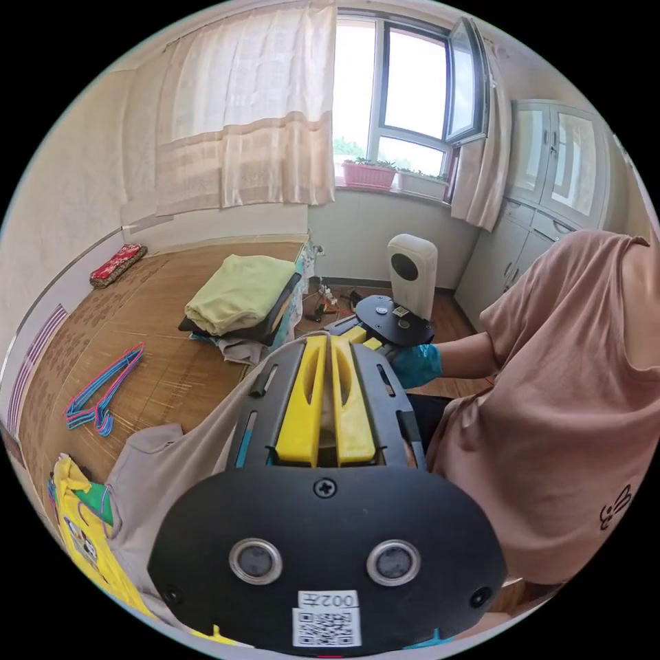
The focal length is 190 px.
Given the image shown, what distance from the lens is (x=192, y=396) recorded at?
412 mm

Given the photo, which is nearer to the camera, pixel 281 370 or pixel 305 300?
pixel 281 370

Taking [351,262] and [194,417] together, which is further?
[351,262]

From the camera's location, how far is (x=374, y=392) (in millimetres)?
83

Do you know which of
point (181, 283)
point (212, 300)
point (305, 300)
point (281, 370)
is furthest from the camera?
point (305, 300)

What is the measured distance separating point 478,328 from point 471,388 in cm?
62.3

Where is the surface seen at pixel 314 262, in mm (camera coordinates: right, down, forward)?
(-145, -572, 1472)

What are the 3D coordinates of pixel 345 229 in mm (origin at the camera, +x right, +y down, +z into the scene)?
(100, -835, 1411)

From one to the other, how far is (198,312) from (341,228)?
129.6 centimetres

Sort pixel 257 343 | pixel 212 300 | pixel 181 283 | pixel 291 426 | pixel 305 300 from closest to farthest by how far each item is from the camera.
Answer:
pixel 291 426
pixel 212 300
pixel 257 343
pixel 181 283
pixel 305 300

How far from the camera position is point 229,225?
47.78 inches

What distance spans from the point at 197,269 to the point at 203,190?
2.478 feet

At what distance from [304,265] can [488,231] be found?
1494 millimetres

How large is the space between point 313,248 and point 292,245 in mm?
307

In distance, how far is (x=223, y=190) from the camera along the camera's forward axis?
1.016 m

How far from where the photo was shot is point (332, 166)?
1011 mm

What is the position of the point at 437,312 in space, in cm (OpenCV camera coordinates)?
(96.8, -21.1, 163.8)

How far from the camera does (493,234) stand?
112.4 centimetres

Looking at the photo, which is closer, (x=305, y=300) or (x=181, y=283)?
(x=181, y=283)

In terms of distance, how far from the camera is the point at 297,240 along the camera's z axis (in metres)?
1.201

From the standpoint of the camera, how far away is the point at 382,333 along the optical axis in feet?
0.603

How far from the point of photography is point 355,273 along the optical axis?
1685mm

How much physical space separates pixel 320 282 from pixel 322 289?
0.096 meters
